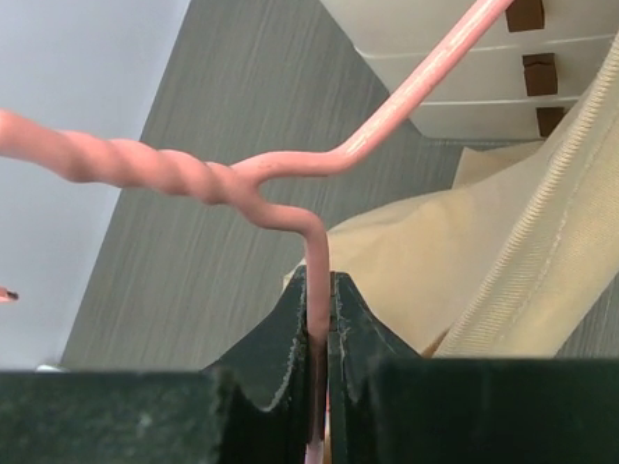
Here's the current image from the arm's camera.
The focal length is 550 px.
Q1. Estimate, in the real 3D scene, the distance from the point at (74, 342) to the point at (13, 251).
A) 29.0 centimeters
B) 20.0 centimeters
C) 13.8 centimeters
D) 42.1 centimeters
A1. C) 13.8 centimeters

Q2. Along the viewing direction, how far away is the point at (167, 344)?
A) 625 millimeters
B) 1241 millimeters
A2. A) 625 millimeters

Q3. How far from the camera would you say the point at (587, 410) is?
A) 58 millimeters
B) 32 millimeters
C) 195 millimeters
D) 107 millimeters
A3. B) 32 millimeters

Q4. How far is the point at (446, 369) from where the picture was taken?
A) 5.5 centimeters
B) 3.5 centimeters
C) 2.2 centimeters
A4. B) 3.5 centimeters

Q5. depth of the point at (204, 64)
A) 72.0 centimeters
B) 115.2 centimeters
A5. A) 72.0 centimeters

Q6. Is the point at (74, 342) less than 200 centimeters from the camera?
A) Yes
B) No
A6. A) Yes

